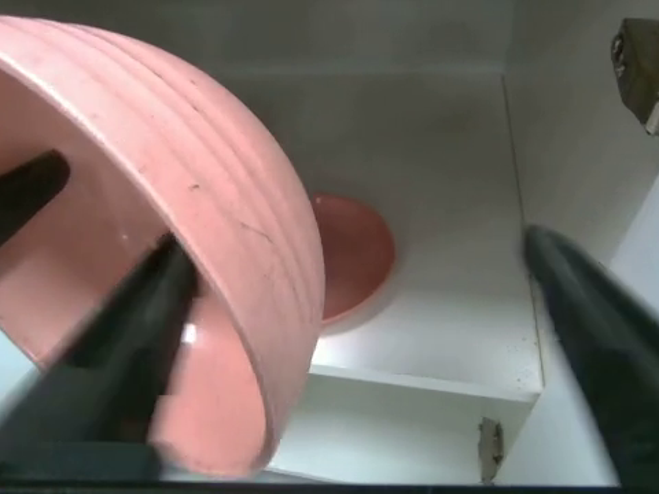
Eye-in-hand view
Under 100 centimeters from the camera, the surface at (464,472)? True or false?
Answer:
true
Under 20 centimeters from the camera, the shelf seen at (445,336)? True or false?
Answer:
false
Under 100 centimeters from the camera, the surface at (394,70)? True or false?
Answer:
true
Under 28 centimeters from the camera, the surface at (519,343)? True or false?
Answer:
false
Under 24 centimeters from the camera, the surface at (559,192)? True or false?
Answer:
false
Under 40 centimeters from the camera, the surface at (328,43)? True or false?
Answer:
false
